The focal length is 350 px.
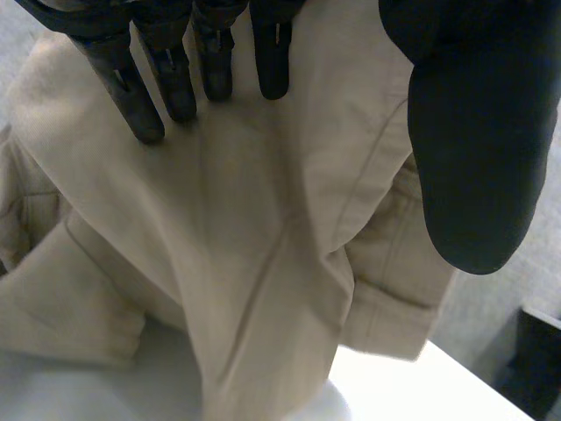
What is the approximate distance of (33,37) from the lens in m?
0.531
